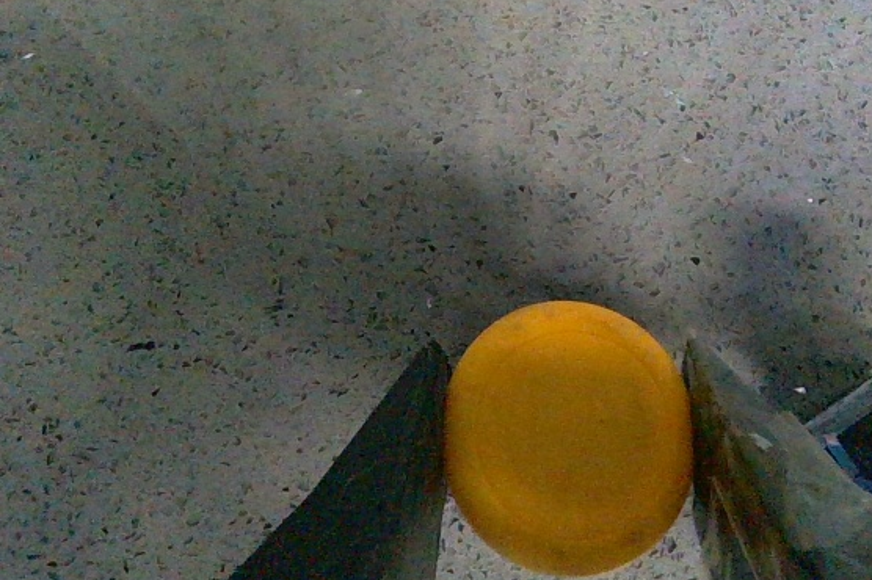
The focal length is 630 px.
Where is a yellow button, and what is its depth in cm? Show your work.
Location: (568, 436)
Endpoints: (444, 438), (690, 438)
Apparent size = 690 - 444 = 246 px
Real size: about 3.5 cm
Distance = focal length * real size / apparent size = 630 * 3.5 / 246 = 9.0 cm
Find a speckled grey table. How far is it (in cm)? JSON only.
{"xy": [394, 82], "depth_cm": 19.9}
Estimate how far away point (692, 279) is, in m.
0.18
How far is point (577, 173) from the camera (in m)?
0.19
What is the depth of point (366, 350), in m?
0.17
